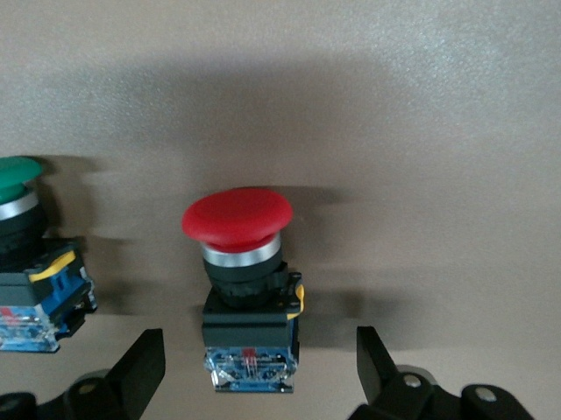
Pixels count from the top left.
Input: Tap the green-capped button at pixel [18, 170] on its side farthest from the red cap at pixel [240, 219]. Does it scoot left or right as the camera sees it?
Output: right
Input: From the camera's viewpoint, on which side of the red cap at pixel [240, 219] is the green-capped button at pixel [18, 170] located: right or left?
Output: left
